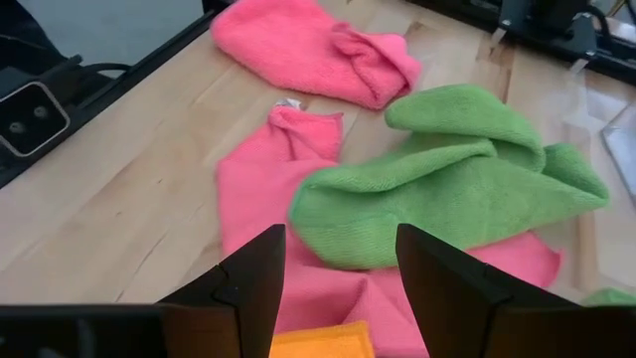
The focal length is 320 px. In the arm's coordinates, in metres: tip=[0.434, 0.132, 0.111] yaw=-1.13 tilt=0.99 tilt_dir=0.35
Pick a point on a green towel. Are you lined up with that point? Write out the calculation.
Green towel: at (471, 183)
Where the gripper would land if it went straight down: (311, 310)
Offset right in the image ≈ 0.110 m
Offset up in the image ≈ 0.084 m
Image right, in the arm's axes = (cos(yaw), sin(yaw)) = (cos(-1.13), sin(-1.13)) = (0.427, -0.904)
Image up, in the arm's axes = (-sin(yaw), cos(yaw)) = (0.904, 0.427)
Move = offset right * image right + offset up * image up = 0.110 * (0.427, -0.904) + 0.084 * (0.904, 0.427) = (0.123, -0.064) m
New position = tip + move = (0.434, 0.132) + (0.123, -0.064) = (0.557, 0.068) m
Distance to move = sqrt(0.123^2 + (-0.064)^2) = 0.139 m
Lined up (within 0.02 m)? 0.139 >= 0.02, so no
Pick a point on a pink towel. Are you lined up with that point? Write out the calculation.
Pink towel: at (312, 56)
Where the gripper would land if it went straight down: (311, 310)
Offset right in the image ≈ -0.003 m
Offset up in the image ≈ 0.248 m
Image right, in the arm's axes = (cos(yaw), sin(yaw)) = (cos(-1.13), sin(-1.13)) = (0.427, -0.904)
Image up, in the arm's axes = (-sin(yaw), cos(yaw)) = (0.904, 0.427)
Move = offset right * image right + offset up * image up = -0.003 * (0.427, -0.904) + 0.248 * (0.904, 0.427) = (0.223, 0.109) m
New position = tip + move = (0.434, 0.132) + (0.223, 0.109) = (0.657, 0.241) m
Distance to move = sqrt(0.223^2 + 0.109^2) = 0.248 m
Lined up (within 0.02 m)? 0.248 >= 0.02, so no
